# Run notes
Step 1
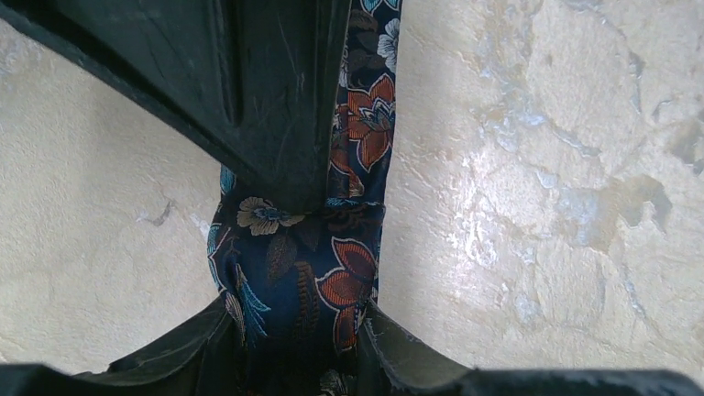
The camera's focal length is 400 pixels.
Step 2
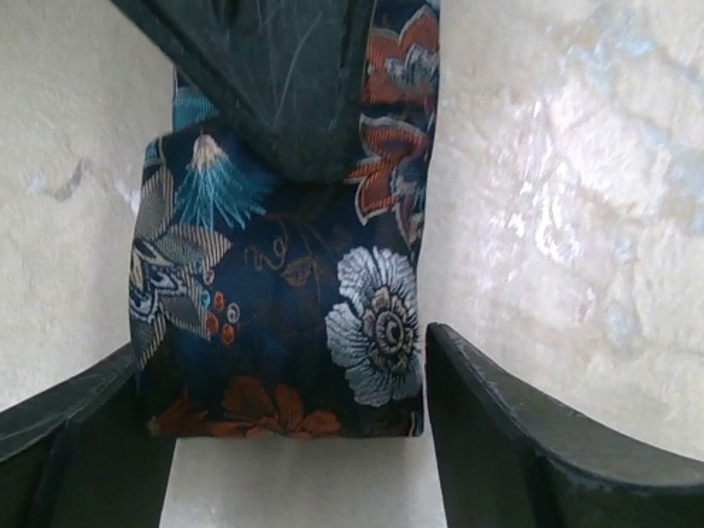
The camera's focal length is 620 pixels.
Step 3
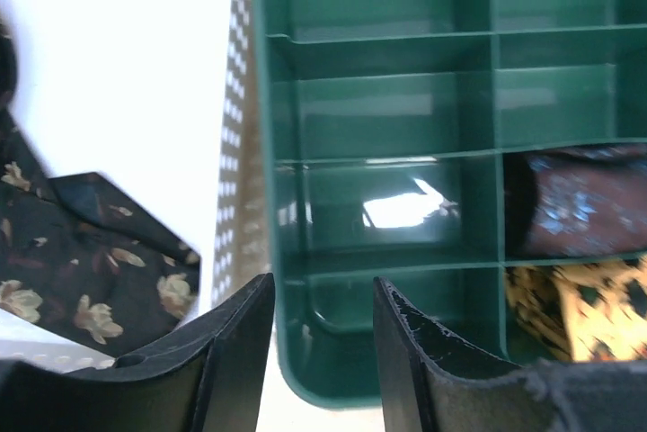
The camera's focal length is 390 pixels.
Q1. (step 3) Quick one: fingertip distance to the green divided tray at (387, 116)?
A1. approx. 0.151 m

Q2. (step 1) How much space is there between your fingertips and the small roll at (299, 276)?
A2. approx. 0.039 m

